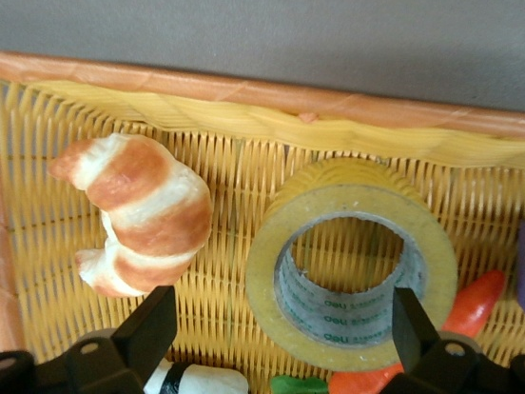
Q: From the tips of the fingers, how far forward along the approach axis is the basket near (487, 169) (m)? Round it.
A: 0.06 m.
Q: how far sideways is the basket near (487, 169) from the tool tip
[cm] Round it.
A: Right 12 cm.
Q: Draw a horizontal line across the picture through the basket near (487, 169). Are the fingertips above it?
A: No.
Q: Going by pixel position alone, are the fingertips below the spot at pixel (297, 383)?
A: No.
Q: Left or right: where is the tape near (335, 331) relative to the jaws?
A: Right.
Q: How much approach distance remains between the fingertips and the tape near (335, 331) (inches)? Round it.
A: 2 in.
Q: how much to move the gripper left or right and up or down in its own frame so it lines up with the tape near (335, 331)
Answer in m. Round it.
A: Right 0.03 m; down 0.04 m.
